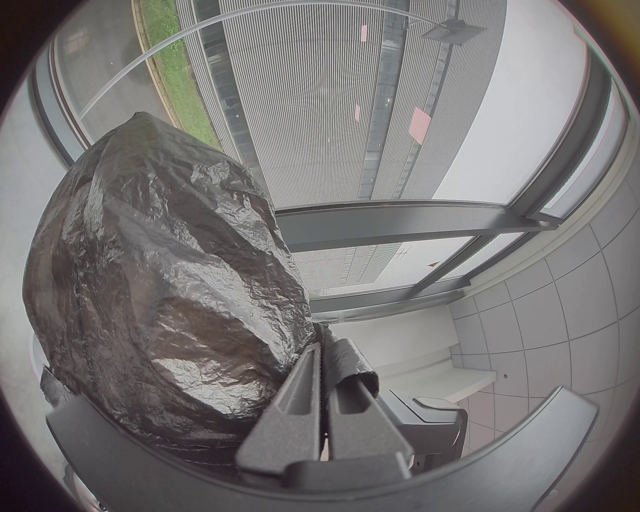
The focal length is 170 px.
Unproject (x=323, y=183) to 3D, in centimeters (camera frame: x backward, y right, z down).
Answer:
(-59.3, 1.1, -26.6)

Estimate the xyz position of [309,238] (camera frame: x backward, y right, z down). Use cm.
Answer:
(-62.4, -3.7, -6.6)

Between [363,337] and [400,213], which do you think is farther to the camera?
[363,337]

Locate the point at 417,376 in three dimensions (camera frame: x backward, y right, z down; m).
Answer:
(-2.263, 1.596, 1.956)

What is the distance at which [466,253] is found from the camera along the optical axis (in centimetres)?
107.5

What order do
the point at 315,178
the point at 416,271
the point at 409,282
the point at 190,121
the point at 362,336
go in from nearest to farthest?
the point at 190,121
the point at 315,178
the point at 416,271
the point at 409,282
the point at 362,336

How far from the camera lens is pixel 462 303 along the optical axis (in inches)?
86.66

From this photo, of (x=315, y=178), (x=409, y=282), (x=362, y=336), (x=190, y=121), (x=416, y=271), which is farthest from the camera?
(x=362, y=336)

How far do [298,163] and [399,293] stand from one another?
1936 millimetres

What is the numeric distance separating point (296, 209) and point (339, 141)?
313 millimetres

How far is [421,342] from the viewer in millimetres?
2276

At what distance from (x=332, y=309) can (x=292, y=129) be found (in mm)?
1784

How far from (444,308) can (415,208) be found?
2655 millimetres

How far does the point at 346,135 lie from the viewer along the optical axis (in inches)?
17.60

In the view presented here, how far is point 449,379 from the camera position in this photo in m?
2.044

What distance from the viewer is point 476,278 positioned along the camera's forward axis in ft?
6.184

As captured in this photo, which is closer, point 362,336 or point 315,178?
point 315,178

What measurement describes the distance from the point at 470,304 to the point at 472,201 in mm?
2237

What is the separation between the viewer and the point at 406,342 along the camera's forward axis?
2258 millimetres

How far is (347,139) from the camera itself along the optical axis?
1.493 ft

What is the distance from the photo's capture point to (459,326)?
2287 mm

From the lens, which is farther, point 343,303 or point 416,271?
point 343,303

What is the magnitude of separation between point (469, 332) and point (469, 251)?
2.041 meters
